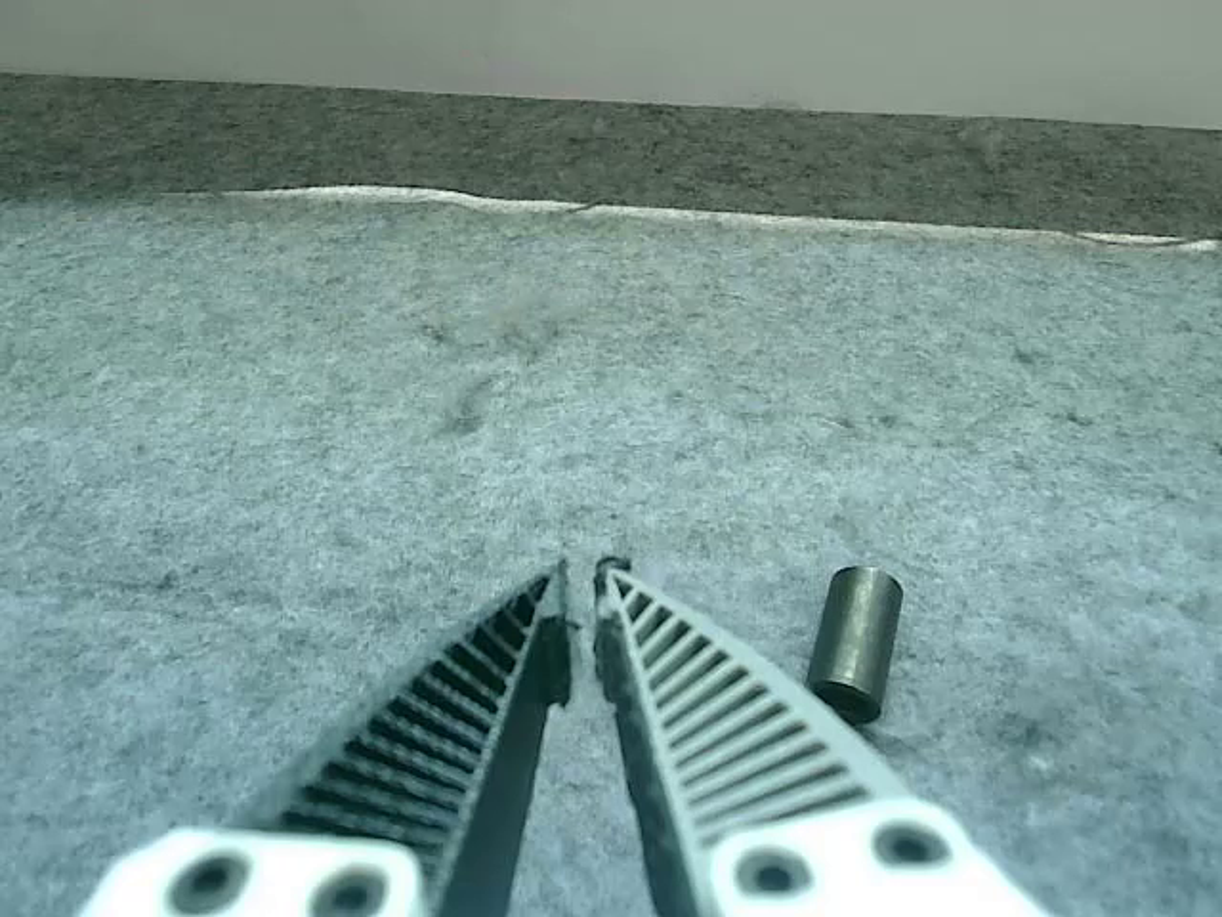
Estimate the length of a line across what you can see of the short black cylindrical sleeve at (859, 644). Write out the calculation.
Actual span ≈ 1.7 cm
Opposite edges: (818, 637), (893, 651)
Span in the image = √((893 - 818)² + (651 - 637)²) = 76 px
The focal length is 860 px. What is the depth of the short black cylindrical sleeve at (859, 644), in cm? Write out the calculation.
Distance from the camera = focal length × actual span / span in the image = 860 × 1.7 / 76 = 19.2 cm
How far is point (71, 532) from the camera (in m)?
0.240
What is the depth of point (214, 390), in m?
0.280
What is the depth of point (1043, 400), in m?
0.276
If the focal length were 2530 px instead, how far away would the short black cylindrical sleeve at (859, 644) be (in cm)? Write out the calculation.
Distance from the camera = focal length × actual span / span in the image = 2530 × 1.7 / 76 = 56.6 cm
